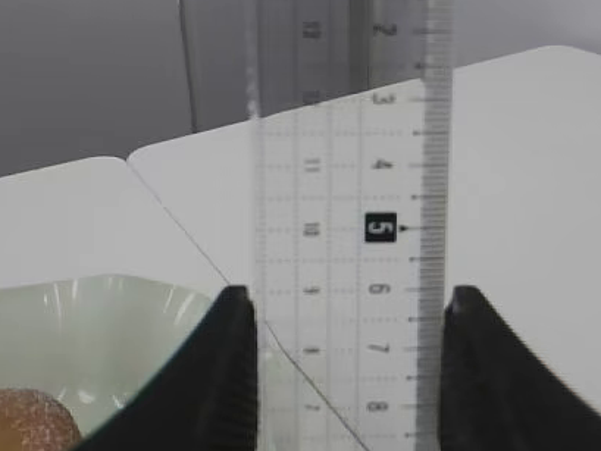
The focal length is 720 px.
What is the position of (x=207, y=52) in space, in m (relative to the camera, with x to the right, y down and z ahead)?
(-0.150, -0.280, 1.157)

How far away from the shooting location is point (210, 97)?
1.194m

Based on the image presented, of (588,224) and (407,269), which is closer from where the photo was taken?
(407,269)

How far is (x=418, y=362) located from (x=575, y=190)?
533mm

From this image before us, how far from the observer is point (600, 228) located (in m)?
0.546

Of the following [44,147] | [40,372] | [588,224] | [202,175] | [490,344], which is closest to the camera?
[490,344]

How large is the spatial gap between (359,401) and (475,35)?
110.0cm

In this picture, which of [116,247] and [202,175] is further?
[202,175]

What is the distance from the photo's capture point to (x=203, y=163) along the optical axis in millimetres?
692

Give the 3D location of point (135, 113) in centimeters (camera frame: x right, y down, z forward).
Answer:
(-25.7, -17.5, 114.0)

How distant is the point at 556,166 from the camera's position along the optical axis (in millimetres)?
644

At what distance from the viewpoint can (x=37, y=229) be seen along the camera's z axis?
59.6 centimetres

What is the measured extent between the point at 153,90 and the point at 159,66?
3.9 cm

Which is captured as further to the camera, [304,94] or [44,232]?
[44,232]

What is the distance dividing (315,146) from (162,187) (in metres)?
0.558

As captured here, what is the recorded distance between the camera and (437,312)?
0.379 ft

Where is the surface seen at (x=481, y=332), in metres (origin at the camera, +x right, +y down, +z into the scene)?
(0.025, 0.015, 0.100)

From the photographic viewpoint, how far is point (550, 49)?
0.967 metres

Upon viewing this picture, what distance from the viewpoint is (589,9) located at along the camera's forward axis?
938mm

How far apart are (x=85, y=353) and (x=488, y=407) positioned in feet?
1.189

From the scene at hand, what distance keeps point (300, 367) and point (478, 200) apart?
501 mm

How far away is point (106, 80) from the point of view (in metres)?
1.096

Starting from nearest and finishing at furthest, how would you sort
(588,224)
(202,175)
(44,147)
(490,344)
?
(490,344), (588,224), (202,175), (44,147)
